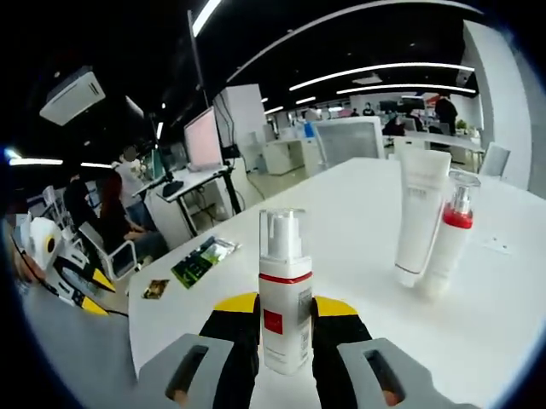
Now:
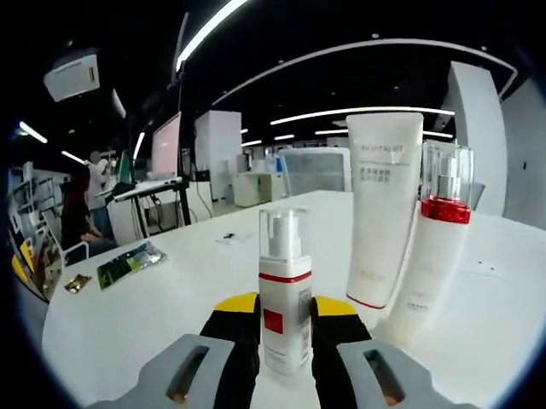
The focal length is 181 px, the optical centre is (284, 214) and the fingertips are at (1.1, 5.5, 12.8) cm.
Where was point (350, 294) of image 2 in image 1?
[398, 262]
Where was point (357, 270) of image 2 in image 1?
[403, 249]
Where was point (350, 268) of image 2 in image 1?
[398, 247]
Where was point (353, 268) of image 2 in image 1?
[400, 246]
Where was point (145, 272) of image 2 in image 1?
[226, 263]
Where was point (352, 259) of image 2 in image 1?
[400, 240]
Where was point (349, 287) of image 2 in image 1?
[398, 259]
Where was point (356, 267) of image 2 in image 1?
[402, 247]
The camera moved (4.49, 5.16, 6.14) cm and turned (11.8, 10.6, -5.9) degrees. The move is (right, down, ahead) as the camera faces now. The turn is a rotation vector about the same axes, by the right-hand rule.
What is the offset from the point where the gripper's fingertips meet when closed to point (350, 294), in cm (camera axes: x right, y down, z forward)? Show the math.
In image 1: (398, 262)
Lens distortion: too large to triangulate
Depth ≈ 14.4 cm
Right of the camera ≈ 5.9 cm
Down from the camera ≈ 7.2 cm
From the fingertips = (right, down, depth) - fingertips = (5.9, 7.2, 14.4) - (1.1, 5.5, 12.8) = (4.8, 1.7, 1.6) cm
Between the fingers? no
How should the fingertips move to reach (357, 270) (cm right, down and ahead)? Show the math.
In image 1: (403, 249)
Lens distortion: too large to triangulate
Depth ≈ 13.4 cm
Right of the camera ≈ 6.0 cm
Down from the camera ≈ 4.6 cm
From the fingertips = (right, down, depth) - fingertips = (6.0, 4.6, 13.4) - (1.1, 5.5, 12.8) = (4.9, -0.9, 0.6) cm
Between the fingers? maybe
